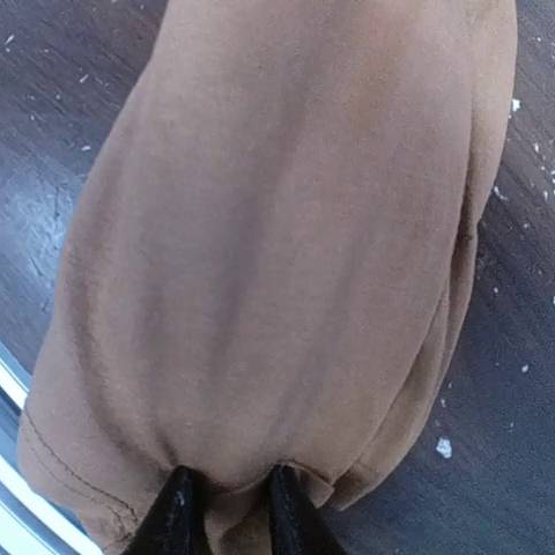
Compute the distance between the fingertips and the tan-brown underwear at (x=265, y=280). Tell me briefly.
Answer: Around 5.4 centimetres, I'd say.
